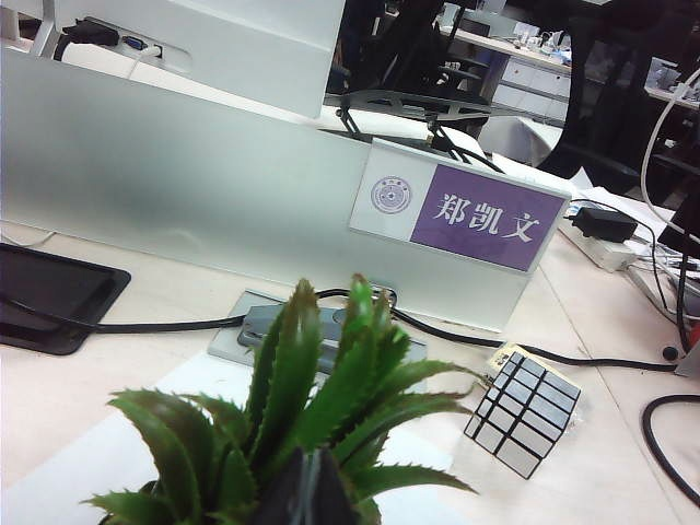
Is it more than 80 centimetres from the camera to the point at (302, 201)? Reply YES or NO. NO.
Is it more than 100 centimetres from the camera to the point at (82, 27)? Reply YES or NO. NO.
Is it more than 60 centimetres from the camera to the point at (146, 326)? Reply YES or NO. NO.
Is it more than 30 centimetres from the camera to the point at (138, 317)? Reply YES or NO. YES.
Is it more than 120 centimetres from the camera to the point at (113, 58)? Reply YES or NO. NO.
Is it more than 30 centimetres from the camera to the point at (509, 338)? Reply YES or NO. YES.
